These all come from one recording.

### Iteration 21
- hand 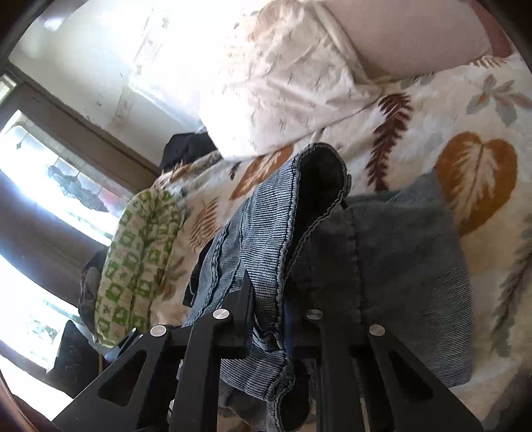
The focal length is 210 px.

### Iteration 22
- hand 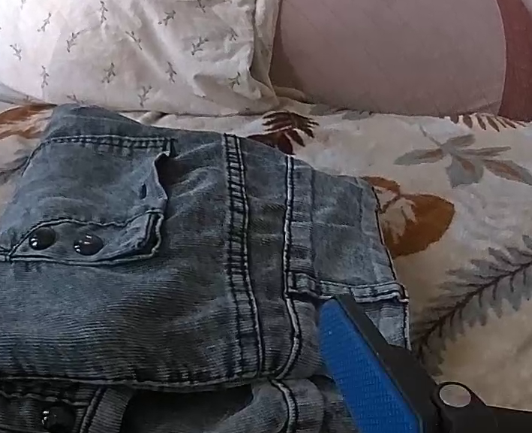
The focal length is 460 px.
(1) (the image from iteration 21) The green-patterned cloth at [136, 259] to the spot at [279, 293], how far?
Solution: approx 48.0 cm
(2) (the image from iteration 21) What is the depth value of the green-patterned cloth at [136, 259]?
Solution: I'd estimate 43.4 cm.
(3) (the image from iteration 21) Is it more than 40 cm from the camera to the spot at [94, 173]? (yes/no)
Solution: Yes
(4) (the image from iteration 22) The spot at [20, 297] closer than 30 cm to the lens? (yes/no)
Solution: Yes
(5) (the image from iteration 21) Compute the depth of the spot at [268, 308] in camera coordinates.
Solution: I'd say 9.1 cm.
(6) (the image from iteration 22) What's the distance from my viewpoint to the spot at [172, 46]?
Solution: I'd estimate 46.0 cm.
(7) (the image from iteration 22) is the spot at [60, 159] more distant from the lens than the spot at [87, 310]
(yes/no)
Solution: Yes
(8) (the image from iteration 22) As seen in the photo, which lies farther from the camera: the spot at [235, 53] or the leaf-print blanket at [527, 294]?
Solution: The spot at [235, 53], I'd say.
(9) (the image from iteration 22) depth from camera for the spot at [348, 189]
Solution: Maybe 29.5 cm.
